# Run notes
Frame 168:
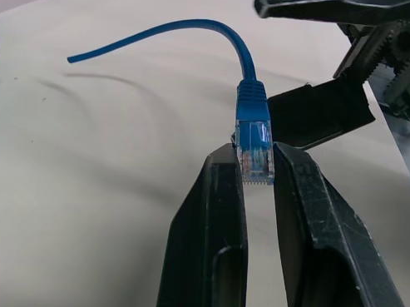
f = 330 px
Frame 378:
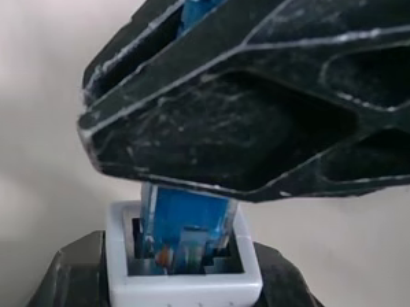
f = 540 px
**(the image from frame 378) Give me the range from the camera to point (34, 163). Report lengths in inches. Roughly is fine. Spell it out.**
Four inches

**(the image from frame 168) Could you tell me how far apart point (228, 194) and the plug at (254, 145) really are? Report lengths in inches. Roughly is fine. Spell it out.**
One inch

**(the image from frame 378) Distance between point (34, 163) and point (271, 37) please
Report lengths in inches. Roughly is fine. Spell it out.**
Two inches

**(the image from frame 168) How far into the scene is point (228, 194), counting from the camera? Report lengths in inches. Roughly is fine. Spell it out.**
Three inches

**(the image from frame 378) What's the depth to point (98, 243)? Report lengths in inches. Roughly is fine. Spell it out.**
Three inches

